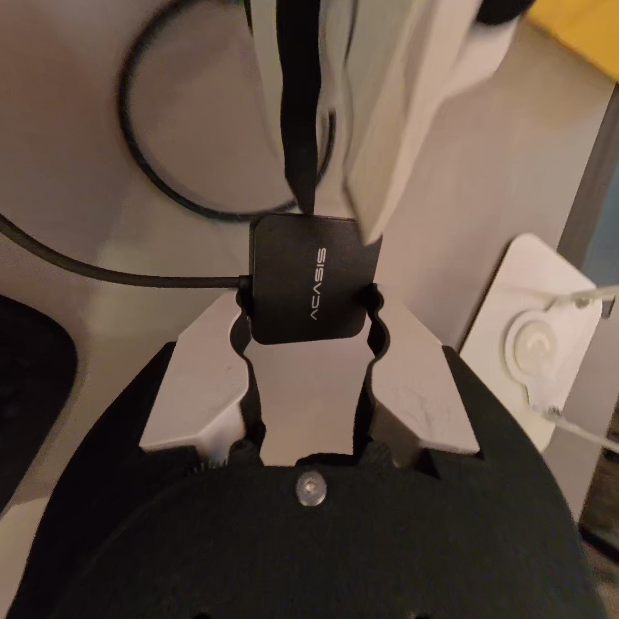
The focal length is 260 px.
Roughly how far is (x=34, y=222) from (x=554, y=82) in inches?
21.11

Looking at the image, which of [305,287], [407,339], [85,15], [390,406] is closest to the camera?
[390,406]

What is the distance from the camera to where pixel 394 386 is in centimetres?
7.5

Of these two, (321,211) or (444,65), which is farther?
(321,211)

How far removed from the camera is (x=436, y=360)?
0.275ft

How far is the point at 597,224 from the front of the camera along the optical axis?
327 mm

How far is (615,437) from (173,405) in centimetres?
221.5

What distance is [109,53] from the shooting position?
0.639 feet

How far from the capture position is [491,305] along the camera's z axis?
11.15 inches

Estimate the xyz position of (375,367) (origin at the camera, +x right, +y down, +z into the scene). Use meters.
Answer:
(0.020, 0.018, 0.081)

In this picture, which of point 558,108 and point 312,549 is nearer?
point 312,549

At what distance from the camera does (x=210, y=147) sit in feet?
0.70

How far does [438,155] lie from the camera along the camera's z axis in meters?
0.27

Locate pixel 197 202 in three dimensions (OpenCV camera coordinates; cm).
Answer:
(-9.1, -8.7, 21.2)

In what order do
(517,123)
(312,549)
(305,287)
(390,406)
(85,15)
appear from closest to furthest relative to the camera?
1. (312,549)
2. (390,406)
3. (305,287)
4. (85,15)
5. (517,123)

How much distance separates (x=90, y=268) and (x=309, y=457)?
0.22m

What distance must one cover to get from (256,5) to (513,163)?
12.85 inches

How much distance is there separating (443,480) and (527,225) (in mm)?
357

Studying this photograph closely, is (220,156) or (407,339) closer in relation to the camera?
(407,339)

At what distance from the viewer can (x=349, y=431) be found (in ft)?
0.82

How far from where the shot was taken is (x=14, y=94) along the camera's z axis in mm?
181

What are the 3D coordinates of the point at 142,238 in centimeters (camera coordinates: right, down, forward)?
(-13.1, -5.6, 20.3)

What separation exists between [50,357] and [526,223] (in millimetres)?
463
